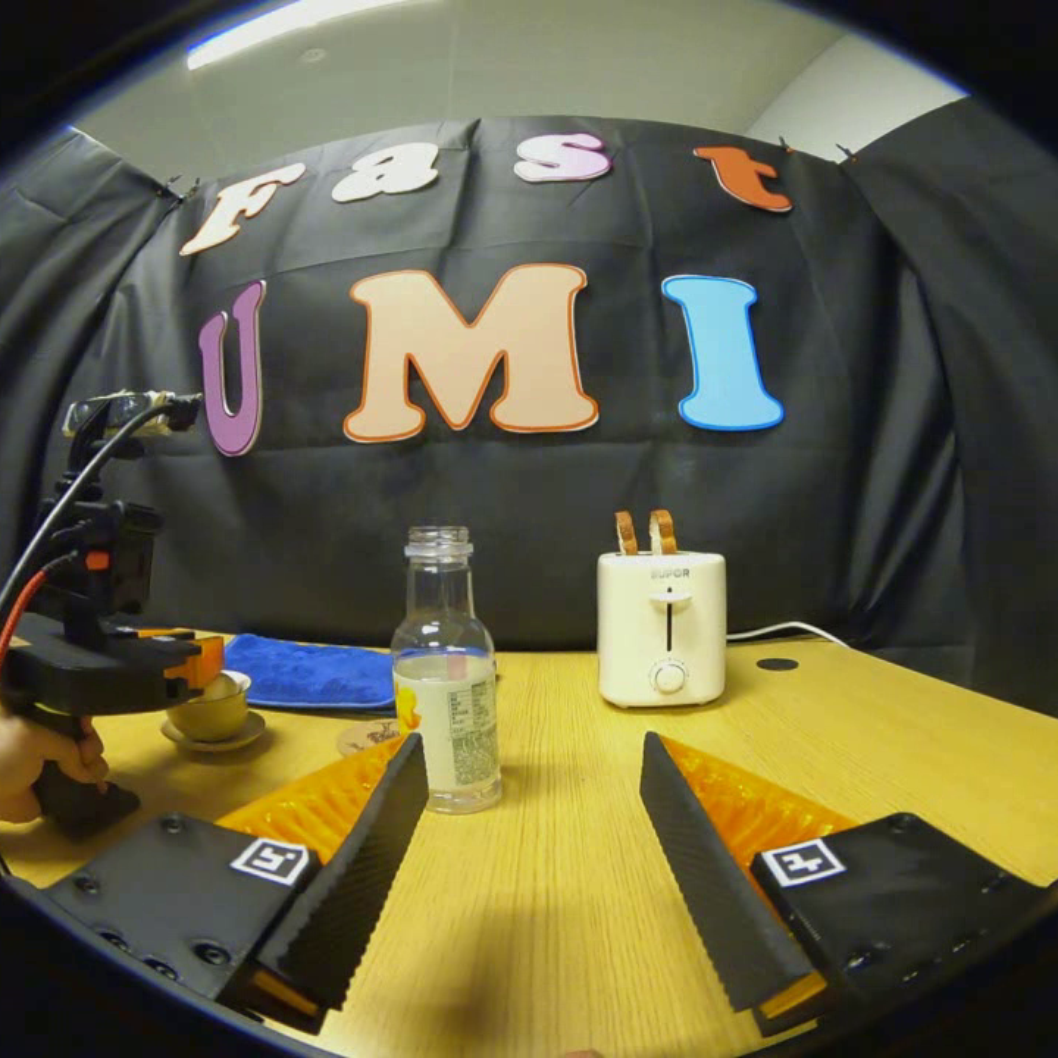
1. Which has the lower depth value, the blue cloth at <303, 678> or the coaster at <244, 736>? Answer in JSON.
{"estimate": "coaster"}
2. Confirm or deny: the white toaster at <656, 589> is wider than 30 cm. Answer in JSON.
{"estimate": false}
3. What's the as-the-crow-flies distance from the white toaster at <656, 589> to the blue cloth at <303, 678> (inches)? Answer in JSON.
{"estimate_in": 16.0}
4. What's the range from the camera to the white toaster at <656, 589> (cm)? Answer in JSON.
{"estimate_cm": 45.2}
